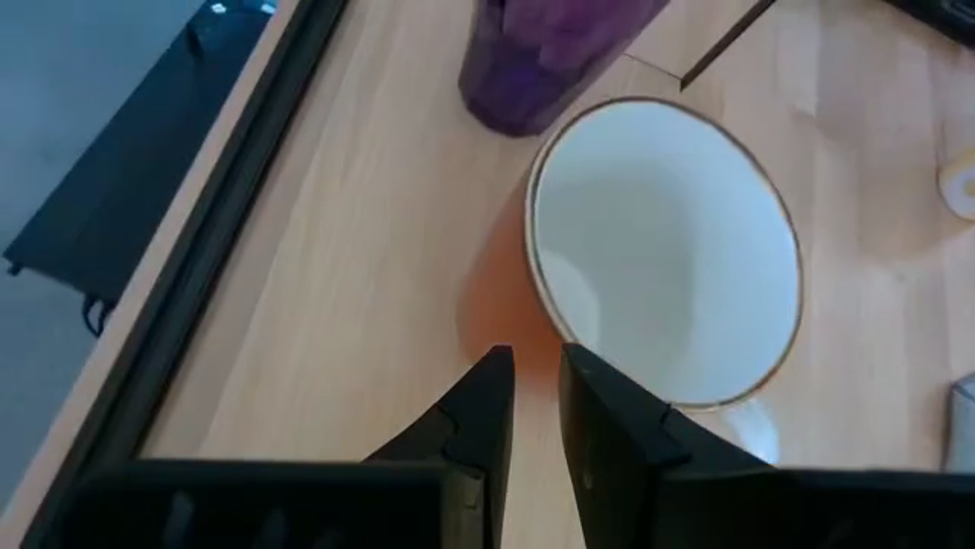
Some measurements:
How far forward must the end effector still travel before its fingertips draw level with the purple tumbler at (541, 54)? Something like 14.5 centimetres.
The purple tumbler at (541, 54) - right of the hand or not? Yes
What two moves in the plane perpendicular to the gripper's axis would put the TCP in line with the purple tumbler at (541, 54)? Move the gripper 1.2 centimetres right and 7.5 centimetres up.
